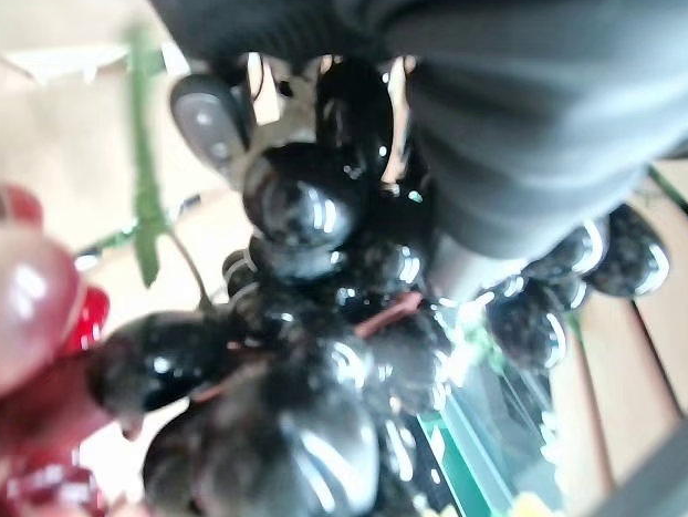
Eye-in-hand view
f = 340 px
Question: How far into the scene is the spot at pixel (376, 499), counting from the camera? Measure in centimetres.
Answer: Around 6.7cm.

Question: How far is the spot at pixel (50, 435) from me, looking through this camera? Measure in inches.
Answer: Around 4.7in.

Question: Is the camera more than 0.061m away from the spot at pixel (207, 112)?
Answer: Yes.

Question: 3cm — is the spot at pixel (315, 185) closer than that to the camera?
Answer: No.

